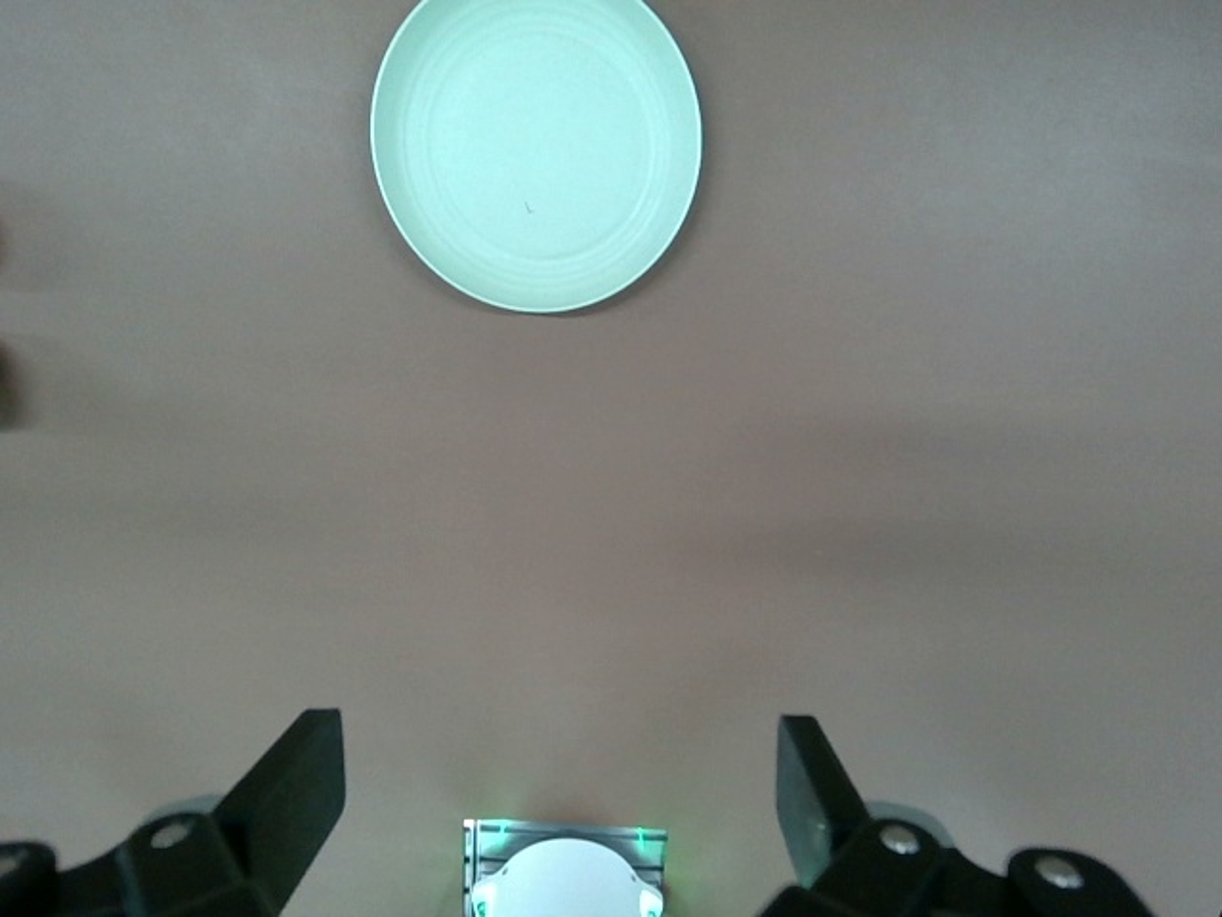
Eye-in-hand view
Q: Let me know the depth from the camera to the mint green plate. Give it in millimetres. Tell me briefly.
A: That's 526 mm.
